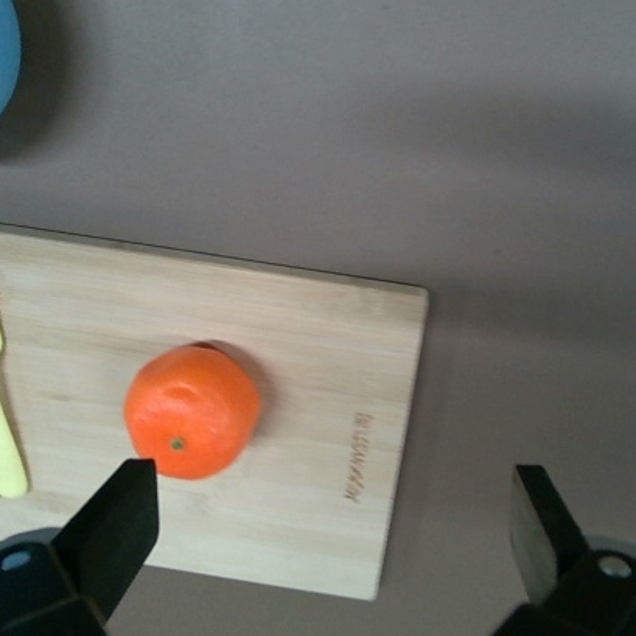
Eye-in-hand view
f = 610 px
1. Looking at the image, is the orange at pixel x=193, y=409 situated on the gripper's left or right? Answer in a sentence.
To bring the tool in line with the orange at pixel x=193, y=409, nudge it left.
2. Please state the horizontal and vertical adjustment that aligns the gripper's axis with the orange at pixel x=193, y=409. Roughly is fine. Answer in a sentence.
To line the gripper up with the orange at pixel x=193, y=409 in its own frame, it should move 3 inches left and 1 inch down.
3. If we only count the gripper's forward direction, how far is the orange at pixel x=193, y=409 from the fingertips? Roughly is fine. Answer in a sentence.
Counting only the direction the gripper points, the orange at pixel x=193, y=409 is ahead of the jaw tips by 6 inches.
